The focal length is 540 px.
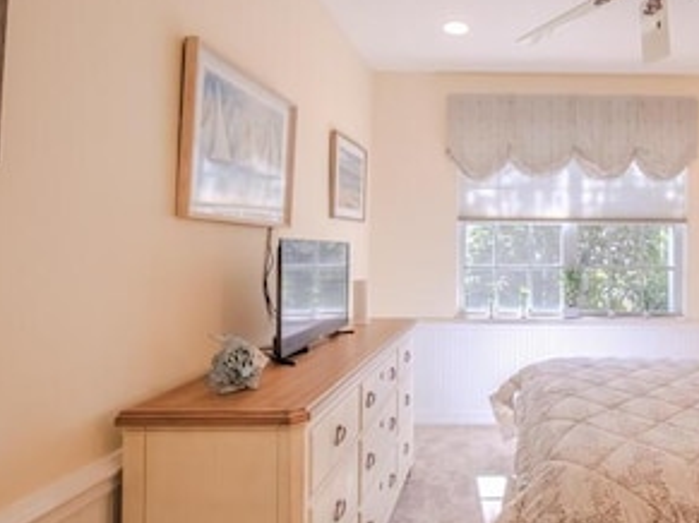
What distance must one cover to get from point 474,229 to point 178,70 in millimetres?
2713

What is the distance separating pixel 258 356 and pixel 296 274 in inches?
20.5

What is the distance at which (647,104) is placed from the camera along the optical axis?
3564 millimetres

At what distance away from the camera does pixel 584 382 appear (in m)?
2.23

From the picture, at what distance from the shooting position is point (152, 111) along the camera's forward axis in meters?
1.79

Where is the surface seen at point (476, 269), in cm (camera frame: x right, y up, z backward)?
(105, -7, -415)

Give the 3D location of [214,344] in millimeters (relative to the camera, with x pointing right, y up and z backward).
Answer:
(-411, -287, -2123)

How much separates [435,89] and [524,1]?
4.67ft

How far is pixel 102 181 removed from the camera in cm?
161

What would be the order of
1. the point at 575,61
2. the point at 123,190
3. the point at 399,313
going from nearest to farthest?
the point at 123,190 → the point at 575,61 → the point at 399,313

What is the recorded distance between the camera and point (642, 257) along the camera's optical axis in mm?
3752

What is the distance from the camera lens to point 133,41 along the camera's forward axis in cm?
170

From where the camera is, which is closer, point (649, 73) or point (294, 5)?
point (294, 5)

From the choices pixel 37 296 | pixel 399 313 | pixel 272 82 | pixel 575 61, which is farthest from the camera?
pixel 399 313

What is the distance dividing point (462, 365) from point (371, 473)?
193 cm

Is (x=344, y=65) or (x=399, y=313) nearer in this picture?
(x=344, y=65)

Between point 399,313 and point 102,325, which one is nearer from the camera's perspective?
point 102,325

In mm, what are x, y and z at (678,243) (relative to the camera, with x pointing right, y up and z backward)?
(2584, 139, -3675)

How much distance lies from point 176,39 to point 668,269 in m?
3.59

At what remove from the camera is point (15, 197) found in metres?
1.37

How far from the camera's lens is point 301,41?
2.81 metres

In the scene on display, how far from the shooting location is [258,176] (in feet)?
7.63

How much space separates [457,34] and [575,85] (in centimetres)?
112
